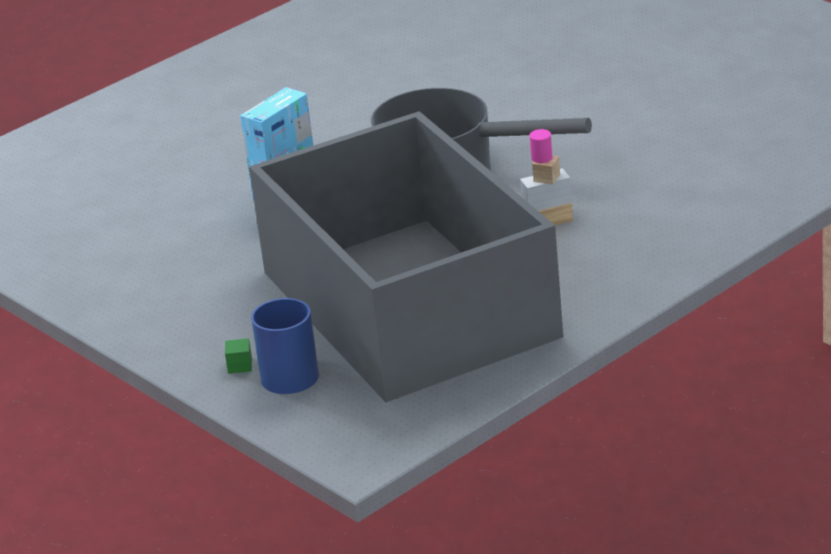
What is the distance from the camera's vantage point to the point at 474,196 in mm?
3265

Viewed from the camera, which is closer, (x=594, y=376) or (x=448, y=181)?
(x=448, y=181)

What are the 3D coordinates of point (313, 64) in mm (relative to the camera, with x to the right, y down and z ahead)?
(-163, -342, 3915)

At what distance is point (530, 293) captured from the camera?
10.220 ft

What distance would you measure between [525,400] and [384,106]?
676mm

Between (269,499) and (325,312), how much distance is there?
1356 millimetres

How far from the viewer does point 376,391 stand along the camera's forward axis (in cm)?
310.2

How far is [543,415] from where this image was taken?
15.210ft

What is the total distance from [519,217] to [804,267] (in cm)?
196.1

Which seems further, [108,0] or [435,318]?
[108,0]

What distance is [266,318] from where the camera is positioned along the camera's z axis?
3.14 metres

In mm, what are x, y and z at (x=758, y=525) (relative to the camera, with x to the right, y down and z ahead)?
(605, 437, 4291)

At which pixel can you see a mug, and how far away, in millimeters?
(285, 345), 3083 millimeters

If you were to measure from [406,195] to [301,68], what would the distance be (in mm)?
560

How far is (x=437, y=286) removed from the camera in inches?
119.73

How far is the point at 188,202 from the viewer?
11.717 ft

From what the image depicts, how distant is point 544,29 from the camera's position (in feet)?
12.94

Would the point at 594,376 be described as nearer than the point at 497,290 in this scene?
No
